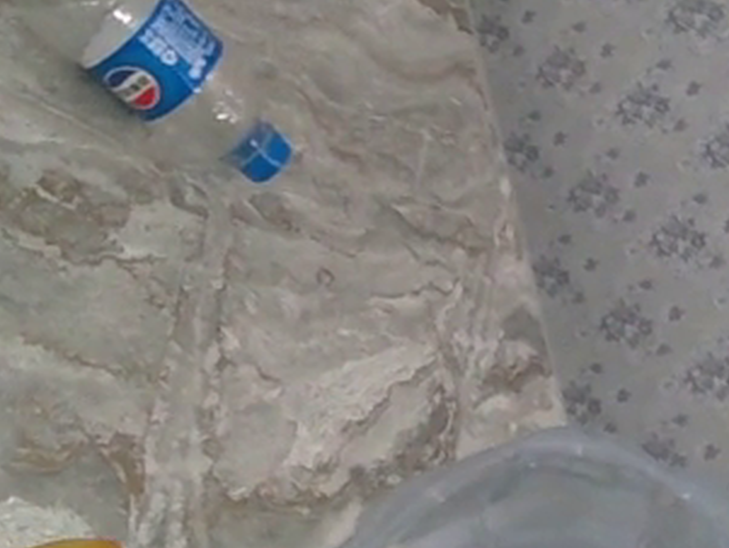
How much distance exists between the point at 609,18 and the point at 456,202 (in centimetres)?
22.9

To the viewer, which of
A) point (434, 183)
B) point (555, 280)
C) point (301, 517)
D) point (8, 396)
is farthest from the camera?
point (555, 280)

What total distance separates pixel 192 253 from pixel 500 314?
27.9 cm

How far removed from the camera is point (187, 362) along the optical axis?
19.96 inches

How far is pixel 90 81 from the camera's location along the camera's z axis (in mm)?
502

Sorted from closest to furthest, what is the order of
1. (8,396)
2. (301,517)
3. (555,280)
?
(8,396)
(301,517)
(555,280)

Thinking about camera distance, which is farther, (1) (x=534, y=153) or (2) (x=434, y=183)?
(1) (x=534, y=153)

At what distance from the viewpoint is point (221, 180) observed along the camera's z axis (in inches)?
21.73

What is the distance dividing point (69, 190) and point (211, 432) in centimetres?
14.2

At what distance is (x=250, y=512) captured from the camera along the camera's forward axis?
20.22 inches

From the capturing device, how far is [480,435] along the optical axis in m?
0.670

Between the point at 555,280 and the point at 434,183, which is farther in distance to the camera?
the point at 555,280

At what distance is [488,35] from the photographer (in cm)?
87.6

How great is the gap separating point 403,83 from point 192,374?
295mm

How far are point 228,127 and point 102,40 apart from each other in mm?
80

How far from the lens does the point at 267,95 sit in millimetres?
594

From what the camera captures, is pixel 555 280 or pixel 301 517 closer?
pixel 301 517

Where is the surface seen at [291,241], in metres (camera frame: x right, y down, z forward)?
(-0.043, -0.020, 0.579)

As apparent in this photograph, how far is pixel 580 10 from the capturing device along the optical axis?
0.808m

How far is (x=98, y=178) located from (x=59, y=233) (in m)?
0.039

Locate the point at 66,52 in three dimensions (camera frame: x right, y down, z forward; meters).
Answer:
(-0.146, -0.109, 0.478)

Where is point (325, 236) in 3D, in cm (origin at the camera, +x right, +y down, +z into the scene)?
(-2.3, -2.4, 60.2)

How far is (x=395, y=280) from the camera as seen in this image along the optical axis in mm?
642
